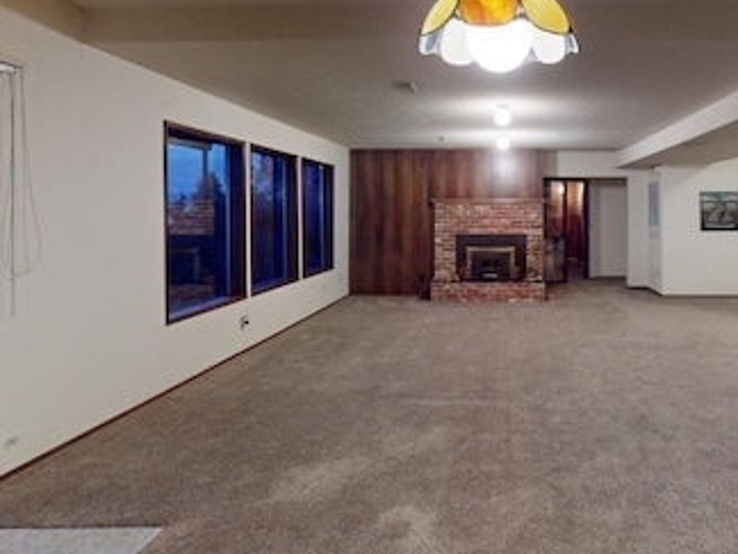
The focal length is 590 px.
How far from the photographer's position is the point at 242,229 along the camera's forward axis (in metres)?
5.94

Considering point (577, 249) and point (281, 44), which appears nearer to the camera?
point (281, 44)

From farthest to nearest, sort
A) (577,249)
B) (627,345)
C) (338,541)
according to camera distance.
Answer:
(577,249) > (627,345) > (338,541)

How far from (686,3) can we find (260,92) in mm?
3405

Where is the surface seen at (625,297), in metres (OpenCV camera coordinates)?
(3.92, 0.32, 8.32)

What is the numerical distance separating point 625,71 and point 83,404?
4066 mm

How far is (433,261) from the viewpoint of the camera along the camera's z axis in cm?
922

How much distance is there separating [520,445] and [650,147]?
543cm

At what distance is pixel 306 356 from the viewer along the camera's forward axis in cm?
573

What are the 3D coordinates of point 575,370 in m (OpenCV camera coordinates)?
(1.72, 0.78, 4.63)

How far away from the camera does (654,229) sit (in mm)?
8771

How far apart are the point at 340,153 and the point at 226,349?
4.25 metres

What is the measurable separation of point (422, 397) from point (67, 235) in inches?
92.9

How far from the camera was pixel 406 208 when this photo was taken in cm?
933

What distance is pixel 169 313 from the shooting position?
4901mm

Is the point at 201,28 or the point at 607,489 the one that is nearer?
the point at 607,489

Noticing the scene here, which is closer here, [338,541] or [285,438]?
[338,541]

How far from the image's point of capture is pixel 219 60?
4.05 metres

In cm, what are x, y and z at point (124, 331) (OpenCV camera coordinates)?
(-151, 34, 432)

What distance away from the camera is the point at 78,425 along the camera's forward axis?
3938mm

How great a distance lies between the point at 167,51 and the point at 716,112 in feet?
14.5

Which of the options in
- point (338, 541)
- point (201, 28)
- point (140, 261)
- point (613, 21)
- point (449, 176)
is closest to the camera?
point (338, 541)

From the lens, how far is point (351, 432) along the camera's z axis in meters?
3.69
